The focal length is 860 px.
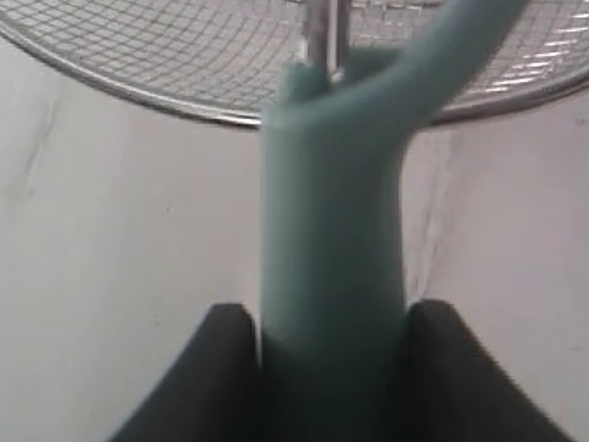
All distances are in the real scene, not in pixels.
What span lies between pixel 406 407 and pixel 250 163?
0.680 ft

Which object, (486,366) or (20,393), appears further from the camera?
(20,393)

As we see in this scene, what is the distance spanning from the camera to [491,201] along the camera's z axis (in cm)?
27.4

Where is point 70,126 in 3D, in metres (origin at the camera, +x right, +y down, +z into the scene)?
(-0.089, -0.038, 0.343)

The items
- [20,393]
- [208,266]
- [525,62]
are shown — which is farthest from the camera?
[20,393]

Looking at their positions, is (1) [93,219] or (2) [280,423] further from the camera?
(1) [93,219]

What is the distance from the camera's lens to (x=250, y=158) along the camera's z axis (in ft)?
1.012

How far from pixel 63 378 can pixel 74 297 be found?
0.032m

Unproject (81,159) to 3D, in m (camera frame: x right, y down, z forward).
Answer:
(-0.084, -0.024, 0.342)

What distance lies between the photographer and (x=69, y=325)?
34.7cm

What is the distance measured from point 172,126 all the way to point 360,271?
8.95 inches

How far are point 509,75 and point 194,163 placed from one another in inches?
5.30

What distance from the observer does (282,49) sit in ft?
0.944

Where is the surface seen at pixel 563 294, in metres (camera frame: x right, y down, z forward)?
(0.083, 0.022, 0.266)

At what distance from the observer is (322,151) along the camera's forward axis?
104 mm

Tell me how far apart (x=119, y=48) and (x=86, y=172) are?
70 millimetres

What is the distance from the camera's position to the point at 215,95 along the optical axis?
0.256 metres

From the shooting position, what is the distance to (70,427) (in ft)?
1.145

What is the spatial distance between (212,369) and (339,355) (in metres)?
0.015

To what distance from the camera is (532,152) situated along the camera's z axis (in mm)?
268

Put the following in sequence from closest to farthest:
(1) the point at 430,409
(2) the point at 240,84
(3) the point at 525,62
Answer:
1. (1) the point at 430,409
2. (3) the point at 525,62
3. (2) the point at 240,84

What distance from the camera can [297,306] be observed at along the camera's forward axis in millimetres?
106
